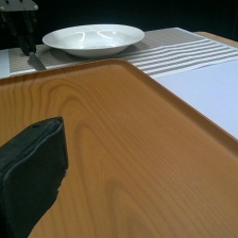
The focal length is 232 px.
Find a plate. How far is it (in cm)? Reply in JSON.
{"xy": [88, 39], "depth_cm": 54.8}
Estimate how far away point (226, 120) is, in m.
0.285
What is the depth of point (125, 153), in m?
0.228
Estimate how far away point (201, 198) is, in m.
0.184
